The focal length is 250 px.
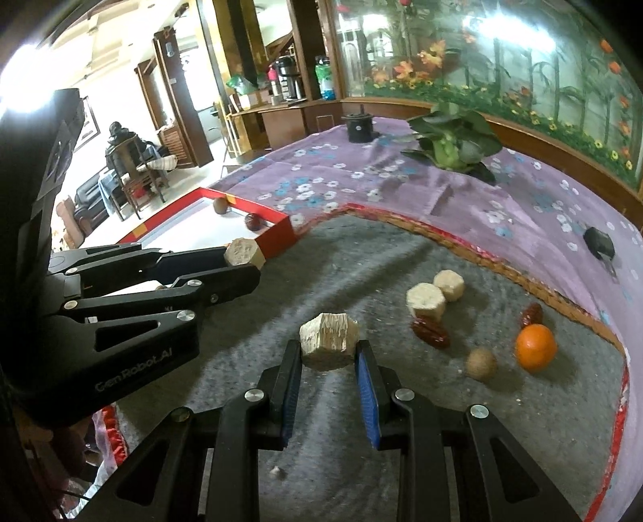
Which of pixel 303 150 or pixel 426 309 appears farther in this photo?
pixel 303 150

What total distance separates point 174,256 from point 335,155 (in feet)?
1.303

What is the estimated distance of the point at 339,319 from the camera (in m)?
0.117

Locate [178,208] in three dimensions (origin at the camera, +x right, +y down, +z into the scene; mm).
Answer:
(-254, -135, 364)

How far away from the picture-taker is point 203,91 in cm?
282.8

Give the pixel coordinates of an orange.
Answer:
[535,347]

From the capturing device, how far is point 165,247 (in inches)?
11.74

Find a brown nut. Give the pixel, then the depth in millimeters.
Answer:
[481, 362], 128 millimeters

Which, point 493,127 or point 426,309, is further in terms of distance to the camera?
point 493,127

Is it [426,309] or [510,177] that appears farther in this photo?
[510,177]

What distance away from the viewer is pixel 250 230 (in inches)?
11.17

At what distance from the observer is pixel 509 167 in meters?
0.345

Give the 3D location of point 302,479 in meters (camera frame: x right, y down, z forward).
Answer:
(-0.013, 0.116, 0.114)

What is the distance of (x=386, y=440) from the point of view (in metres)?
0.063

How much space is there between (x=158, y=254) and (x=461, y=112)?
41.3cm

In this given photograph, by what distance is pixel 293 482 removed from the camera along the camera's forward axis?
0.373ft

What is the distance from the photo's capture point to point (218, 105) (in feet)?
5.314

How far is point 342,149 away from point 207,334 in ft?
1.416

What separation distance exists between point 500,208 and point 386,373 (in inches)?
11.65
